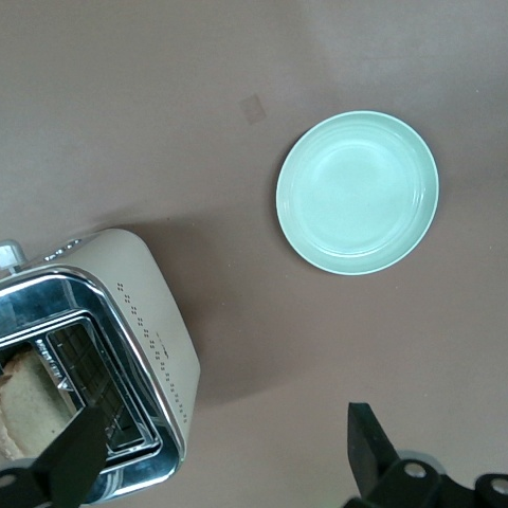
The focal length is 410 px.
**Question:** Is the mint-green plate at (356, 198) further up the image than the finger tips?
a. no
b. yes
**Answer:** b.

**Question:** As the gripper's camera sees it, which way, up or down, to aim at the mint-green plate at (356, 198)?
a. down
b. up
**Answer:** b.

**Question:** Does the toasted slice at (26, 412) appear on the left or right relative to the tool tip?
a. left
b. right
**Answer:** a.

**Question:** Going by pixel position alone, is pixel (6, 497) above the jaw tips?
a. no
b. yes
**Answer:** a.

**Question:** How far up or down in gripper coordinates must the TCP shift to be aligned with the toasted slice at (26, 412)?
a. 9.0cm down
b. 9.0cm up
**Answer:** a.

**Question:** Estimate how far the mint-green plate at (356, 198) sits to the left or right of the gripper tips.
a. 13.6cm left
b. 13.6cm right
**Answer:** b.

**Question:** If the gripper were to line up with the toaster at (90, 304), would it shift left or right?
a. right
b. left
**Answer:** b.

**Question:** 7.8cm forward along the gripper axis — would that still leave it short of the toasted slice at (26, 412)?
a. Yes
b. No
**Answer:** a.

